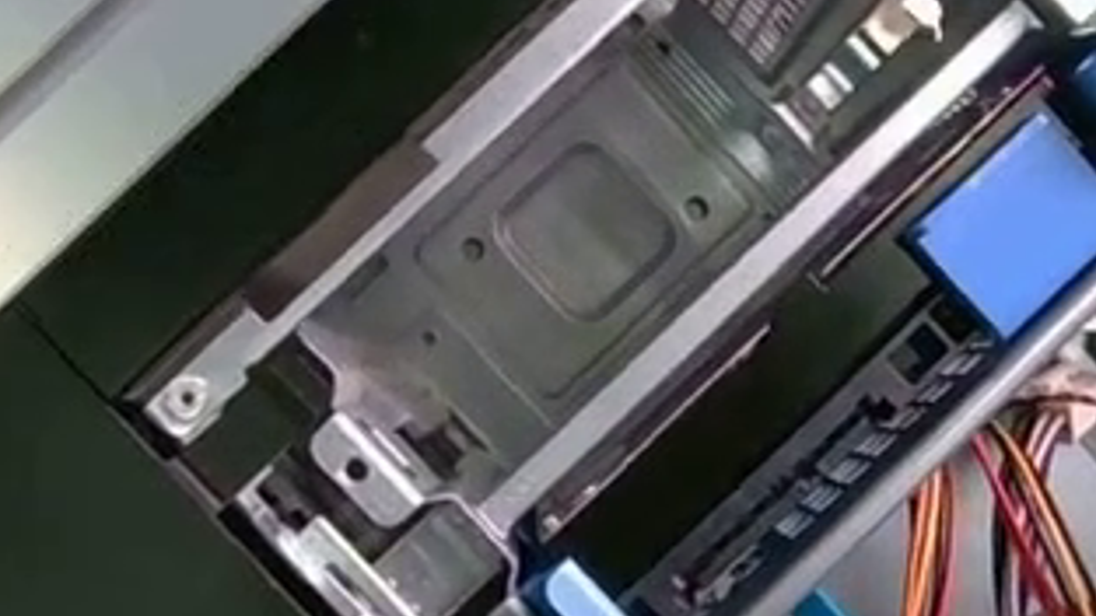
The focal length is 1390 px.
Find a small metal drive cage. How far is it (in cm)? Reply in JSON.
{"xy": [572, 236], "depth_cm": 35.1}
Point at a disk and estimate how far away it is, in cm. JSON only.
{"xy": [852, 481], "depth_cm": 20.5}
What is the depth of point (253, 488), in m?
0.185
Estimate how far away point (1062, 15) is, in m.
0.197
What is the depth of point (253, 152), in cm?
17.8
